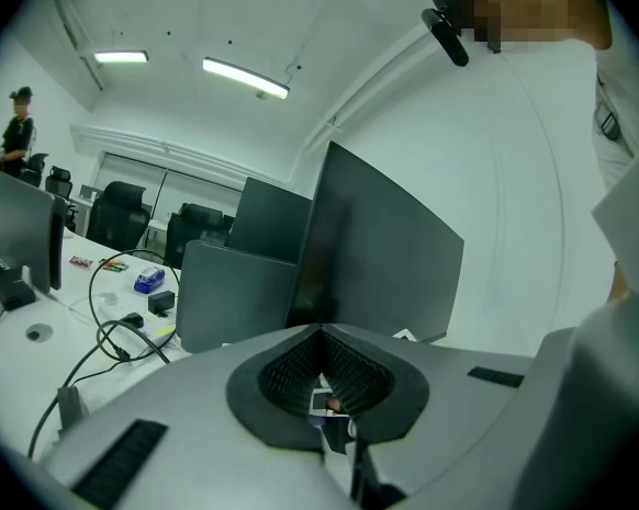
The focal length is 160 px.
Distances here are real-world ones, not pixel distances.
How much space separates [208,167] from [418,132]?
330.0 cm

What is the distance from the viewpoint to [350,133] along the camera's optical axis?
2174 millimetres

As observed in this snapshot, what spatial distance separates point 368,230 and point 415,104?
1.836 m

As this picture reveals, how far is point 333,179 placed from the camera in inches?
8.73

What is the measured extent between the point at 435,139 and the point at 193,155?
11.065 feet

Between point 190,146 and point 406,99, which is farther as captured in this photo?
point 190,146

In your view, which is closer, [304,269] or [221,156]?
[304,269]

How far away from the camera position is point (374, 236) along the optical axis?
26.7cm

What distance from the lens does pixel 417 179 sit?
3.402 ft

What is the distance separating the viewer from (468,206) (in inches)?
27.21

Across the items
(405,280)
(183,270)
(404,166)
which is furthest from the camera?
(404,166)

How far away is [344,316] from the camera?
0.255 metres

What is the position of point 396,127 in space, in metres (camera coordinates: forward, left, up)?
(1.300, -0.781, 1.264)

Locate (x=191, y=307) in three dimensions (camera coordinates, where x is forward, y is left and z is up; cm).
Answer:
(26.5, 24.2, -10.4)

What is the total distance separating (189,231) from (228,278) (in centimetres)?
120.3

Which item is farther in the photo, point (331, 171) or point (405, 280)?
point (405, 280)

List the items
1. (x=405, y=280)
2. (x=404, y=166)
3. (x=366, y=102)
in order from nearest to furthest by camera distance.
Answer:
(x=405, y=280), (x=404, y=166), (x=366, y=102)

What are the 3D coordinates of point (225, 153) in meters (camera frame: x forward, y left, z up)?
(2.473, 1.728, 1.853)

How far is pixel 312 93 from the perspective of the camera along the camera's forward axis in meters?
1.882

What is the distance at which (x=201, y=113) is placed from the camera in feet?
6.767

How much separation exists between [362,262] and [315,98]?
298.5 centimetres

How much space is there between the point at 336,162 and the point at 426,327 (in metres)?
0.470

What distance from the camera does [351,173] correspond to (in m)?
0.235
